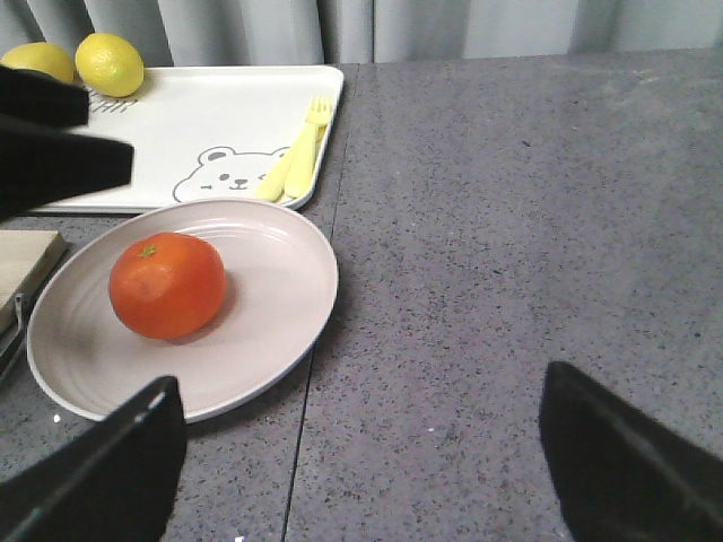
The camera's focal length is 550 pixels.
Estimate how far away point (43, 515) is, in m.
0.07
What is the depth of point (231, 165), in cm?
52.2
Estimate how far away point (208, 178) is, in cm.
50.9
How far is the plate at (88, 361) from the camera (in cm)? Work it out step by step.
True size ≈ 19.5 cm
Edges: (34, 310), (330, 310)
Size in the image = 330 − 34 = 296 px
Depth = focal length × true size ÷ size in the image = 550 × 19.5 ÷ 296 = 36.2 cm
